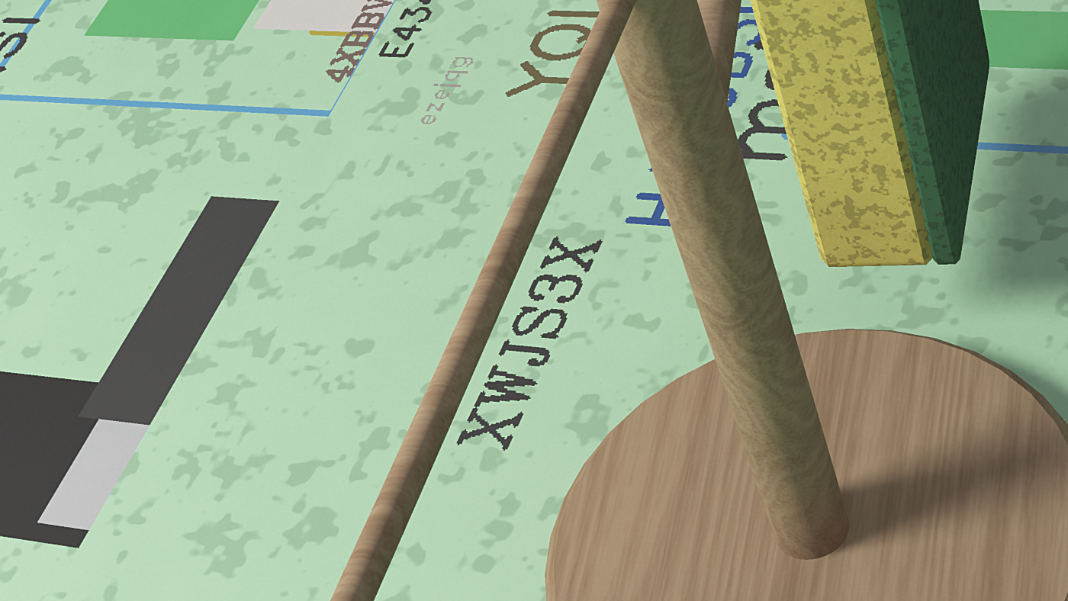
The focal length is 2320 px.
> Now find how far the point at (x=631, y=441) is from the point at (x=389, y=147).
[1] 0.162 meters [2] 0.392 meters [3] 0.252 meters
1
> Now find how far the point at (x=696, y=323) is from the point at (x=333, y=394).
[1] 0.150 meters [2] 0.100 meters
2
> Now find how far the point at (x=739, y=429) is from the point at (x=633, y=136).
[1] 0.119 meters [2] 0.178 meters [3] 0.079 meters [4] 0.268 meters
2
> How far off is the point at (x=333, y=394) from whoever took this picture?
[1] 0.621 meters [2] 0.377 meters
1
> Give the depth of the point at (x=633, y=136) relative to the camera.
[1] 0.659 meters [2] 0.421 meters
1
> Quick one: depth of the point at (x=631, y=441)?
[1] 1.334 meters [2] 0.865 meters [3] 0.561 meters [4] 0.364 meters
3
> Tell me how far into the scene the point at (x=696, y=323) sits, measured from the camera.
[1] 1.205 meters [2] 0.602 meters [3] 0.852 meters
2
